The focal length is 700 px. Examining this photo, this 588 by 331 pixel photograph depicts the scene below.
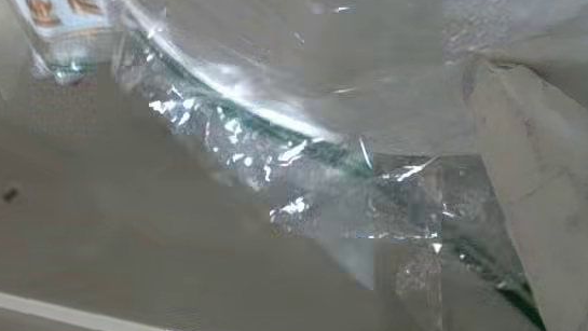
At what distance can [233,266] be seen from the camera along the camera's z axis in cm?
21.6

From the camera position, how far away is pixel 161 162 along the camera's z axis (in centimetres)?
25.4

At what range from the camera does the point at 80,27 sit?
0.235m

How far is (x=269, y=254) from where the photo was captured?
0.215m

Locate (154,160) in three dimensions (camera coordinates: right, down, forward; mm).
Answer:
(-52, -2, 255)

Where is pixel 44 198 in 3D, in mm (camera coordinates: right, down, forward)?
(-99, 14, 265)

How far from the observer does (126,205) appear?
0.811ft

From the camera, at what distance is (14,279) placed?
246 mm

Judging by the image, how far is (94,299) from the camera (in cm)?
22.7

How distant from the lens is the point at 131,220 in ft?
0.794

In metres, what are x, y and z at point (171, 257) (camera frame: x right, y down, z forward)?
(-0.041, 0.030, 0.227)

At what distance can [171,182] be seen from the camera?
0.807 ft
